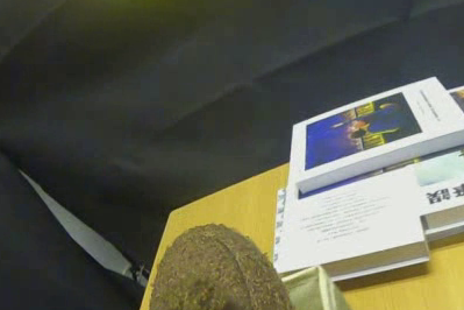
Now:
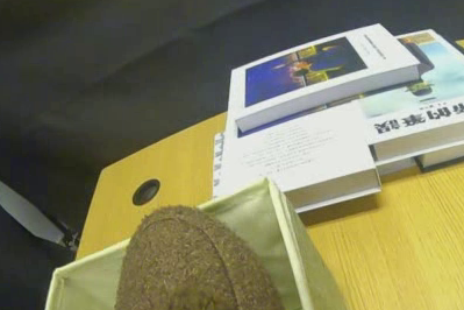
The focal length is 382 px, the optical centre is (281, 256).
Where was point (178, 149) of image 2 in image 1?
[242, 198]
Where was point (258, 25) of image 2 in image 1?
[318, 72]
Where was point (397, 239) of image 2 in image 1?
[442, 305]
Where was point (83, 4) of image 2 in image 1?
[145, 51]
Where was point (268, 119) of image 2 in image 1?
[326, 182]
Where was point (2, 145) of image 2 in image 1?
[74, 181]
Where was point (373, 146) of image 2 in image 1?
[425, 217]
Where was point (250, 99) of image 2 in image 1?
[310, 161]
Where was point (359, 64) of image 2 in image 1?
[415, 127]
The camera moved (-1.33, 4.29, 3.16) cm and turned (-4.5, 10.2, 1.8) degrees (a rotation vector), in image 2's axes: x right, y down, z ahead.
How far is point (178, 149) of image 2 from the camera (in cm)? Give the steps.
In image 1: (242, 198)
Lens distortion: too large to triangulate
Depth: about 62.2 cm
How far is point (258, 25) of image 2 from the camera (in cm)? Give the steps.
In image 1: (318, 72)
Lens distortion: too large to triangulate
Depth: about 56.5 cm
